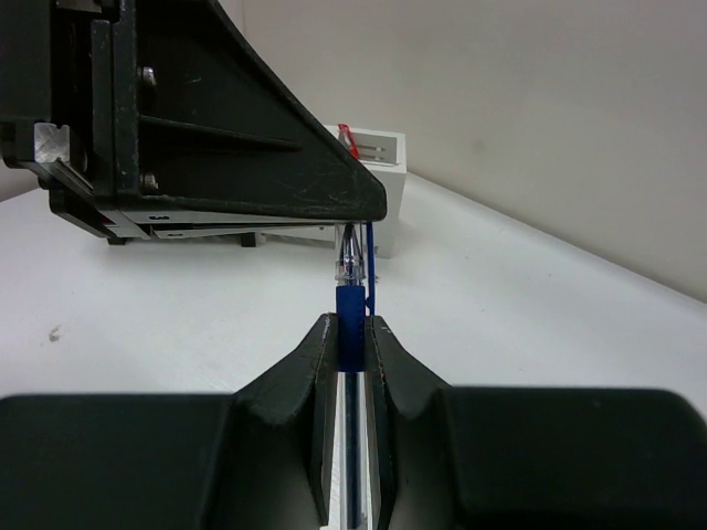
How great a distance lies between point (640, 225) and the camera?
0.57m

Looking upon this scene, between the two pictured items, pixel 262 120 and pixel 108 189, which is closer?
pixel 108 189

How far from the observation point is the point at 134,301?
48.9cm

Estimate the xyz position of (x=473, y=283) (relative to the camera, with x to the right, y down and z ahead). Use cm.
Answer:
(15.9, 2.6, 55.8)

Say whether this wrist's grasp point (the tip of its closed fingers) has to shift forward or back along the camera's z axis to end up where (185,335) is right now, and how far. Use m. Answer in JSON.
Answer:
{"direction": "forward", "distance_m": 0.313}

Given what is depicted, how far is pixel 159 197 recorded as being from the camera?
4.27 inches

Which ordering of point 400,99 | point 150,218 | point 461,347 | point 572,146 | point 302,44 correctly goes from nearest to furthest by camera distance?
point 150,218, point 461,347, point 572,146, point 400,99, point 302,44

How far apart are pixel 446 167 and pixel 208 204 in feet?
2.08

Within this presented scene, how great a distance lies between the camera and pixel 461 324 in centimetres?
50.5

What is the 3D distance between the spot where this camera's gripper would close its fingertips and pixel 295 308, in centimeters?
36.0

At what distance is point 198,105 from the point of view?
12.1 centimetres

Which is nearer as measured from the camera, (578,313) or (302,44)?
(578,313)

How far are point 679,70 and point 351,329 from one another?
0.54 metres

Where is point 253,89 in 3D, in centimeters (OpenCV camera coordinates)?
(-2.9, -5.2, 12.9)

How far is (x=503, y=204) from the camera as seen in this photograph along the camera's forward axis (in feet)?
2.22

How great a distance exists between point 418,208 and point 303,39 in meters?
0.36

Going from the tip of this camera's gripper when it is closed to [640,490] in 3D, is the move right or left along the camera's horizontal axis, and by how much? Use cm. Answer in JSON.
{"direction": "right", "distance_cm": 2.0}

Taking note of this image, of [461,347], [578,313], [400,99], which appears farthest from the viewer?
[400,99]

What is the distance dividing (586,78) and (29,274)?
706mm

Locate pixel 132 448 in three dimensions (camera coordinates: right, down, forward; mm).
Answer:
(-16, 14, 32)

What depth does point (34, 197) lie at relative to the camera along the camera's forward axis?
0.61 metres

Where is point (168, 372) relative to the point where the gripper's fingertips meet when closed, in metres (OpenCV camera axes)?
(-0.178, 0.087, 0.277)

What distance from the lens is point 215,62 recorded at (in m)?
0.12

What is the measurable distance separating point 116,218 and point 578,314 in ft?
1.79

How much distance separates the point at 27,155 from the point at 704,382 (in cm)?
61.2

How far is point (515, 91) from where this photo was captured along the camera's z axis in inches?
22.88

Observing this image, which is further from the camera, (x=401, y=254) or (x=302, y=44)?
(x=302, y=44)
